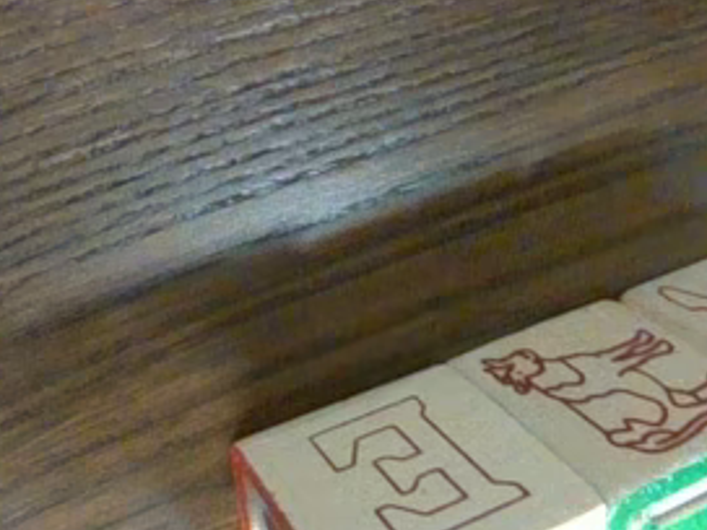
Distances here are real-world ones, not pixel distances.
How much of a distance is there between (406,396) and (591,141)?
0.04 m

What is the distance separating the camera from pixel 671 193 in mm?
122

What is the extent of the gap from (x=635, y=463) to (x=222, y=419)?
0.153 ft

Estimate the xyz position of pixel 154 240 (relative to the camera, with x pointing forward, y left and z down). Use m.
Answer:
(0.085, 0.020, -0.003)

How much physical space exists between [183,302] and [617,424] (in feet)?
0.17

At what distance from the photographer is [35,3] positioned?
7.0cm

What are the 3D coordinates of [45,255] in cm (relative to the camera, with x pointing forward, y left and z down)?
(7.9, 3.0, -0.1)

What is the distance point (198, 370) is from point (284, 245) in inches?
0.68

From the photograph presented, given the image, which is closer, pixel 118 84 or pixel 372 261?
pixel 118 84

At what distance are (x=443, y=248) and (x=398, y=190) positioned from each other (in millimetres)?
11

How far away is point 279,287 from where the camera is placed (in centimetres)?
9.5

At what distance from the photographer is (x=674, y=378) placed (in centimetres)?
10.9

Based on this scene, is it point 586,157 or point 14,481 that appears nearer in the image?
point 14,481

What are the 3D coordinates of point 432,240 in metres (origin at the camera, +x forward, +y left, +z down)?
(0.104, -0.009, -0.003)

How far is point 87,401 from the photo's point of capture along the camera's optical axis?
3.47 inches

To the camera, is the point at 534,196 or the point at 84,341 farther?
the point at 534,196

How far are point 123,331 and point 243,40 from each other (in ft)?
0.10

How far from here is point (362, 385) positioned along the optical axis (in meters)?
0.11

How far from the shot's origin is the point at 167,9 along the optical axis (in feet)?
0.25

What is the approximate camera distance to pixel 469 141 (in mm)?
100

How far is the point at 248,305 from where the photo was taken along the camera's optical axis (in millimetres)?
94
